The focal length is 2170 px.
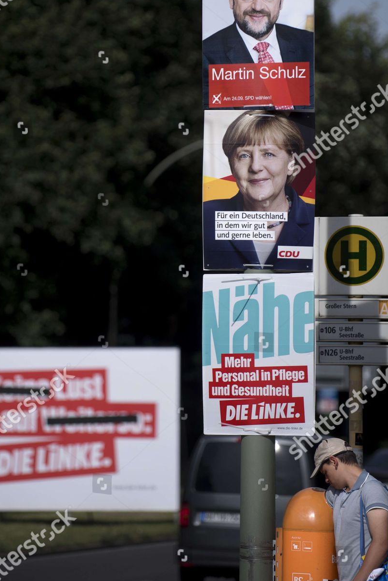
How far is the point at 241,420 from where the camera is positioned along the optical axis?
35.7ft

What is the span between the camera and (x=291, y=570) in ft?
38.7

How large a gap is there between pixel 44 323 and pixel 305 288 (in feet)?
133

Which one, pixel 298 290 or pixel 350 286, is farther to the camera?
pixel 350 286

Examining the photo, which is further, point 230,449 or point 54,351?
point 54,351

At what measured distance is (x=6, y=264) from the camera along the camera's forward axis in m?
48.9

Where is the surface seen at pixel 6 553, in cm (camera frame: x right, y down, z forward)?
(-274, 385, 3174)

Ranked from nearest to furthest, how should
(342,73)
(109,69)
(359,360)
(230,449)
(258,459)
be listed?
(258,459) < (359,360) < (230,449) < (109,69) < (342,73)

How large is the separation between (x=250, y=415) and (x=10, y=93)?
3870cm

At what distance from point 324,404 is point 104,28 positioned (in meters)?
12.4

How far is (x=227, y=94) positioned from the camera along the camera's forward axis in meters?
11.2

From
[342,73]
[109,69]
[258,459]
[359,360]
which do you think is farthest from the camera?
[342,73]

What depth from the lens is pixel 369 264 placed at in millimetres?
16286

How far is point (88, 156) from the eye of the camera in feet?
161

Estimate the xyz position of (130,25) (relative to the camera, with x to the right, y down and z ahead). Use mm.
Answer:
(-1535, -6394, 52154)

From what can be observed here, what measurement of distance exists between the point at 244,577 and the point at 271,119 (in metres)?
2.35

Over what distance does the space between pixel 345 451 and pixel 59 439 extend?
30.1 metres

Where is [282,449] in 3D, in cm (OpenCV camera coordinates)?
(104, 187, 2552)

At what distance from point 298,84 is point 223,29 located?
0.54 meters

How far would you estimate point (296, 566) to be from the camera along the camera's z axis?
11.8 meters

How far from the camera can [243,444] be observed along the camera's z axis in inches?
433

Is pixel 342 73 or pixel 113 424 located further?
pixel 342 73

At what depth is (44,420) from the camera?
40.9 meters
